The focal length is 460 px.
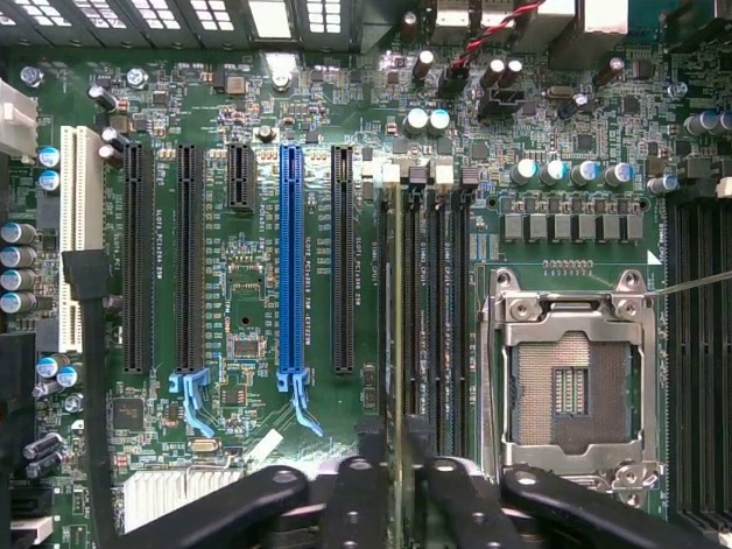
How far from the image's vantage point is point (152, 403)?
184 millimetres

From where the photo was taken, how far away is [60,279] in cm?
18.3

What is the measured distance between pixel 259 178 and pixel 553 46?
0.133 m

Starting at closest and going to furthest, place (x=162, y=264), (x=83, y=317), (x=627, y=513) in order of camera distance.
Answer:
(x=627, y=513) → (x=83, y=317) → (x=162, y=264)

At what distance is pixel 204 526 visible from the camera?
0.077 m

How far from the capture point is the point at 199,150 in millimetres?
185

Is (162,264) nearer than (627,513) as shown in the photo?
No

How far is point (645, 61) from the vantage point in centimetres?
19.9

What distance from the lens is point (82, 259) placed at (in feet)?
0.538

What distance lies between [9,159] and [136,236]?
0.063 meters

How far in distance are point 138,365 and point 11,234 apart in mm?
71

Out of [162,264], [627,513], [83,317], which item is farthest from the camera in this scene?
[162,264]

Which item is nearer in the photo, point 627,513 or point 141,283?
point 627,513

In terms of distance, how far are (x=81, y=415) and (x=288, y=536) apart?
0.139 m

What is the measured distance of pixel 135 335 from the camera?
17.7cm

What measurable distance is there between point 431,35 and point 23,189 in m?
0.177

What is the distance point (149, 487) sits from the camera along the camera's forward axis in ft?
0.572

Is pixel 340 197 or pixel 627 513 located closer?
pixel 627 513

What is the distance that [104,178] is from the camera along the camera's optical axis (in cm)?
18.5

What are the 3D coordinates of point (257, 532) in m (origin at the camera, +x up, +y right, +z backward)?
(-0.049, -0.021, -0.086)

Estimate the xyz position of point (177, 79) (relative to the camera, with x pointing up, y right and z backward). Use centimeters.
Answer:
(8.0, -7.8, -18.8)

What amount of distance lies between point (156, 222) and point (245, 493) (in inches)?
5.21

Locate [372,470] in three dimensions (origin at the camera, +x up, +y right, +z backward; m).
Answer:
(-0.045, 0.001, -0.104)
